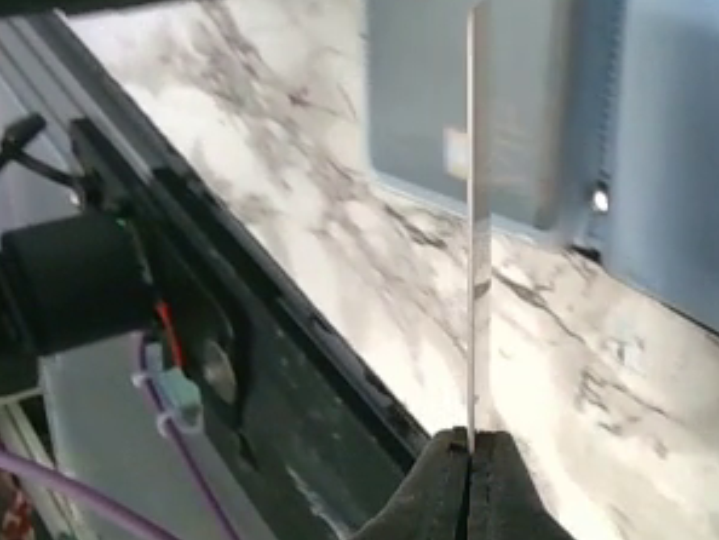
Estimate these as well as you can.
Input: How much extra distance from the camera does the surface at (15,500) have compared with the surface at (516,497)?
Output: 2706 mm.
Input: Find which of the surface at (269,209) and the surface at (197,405) lies farther from the camera.
Output: The surface at (197,405) is farther.
Input: Along the viewing direction, how far away is the surface at (156,156)?
Output: About 466 mm from the camera.
Input: Please estimate how far the surface at (516,497) lies from the surface at (359,180).
Output: Around 202 mm, point to point.
Input: Is it the surface at (359,180) or the surface at (613,71) that's farther from the camera?
Output: The surface at (359,180) is deeper.
